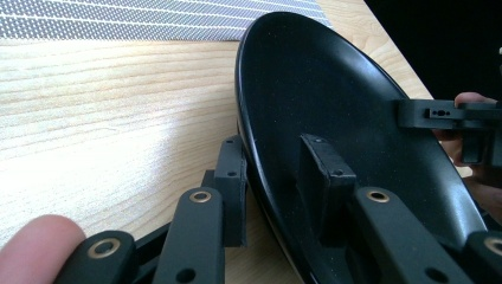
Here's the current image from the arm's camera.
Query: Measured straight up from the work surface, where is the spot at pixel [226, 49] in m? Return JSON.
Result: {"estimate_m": 0.000}
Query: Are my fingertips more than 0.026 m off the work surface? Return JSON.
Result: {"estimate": true}
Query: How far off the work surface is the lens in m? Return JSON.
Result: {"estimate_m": 0.124}
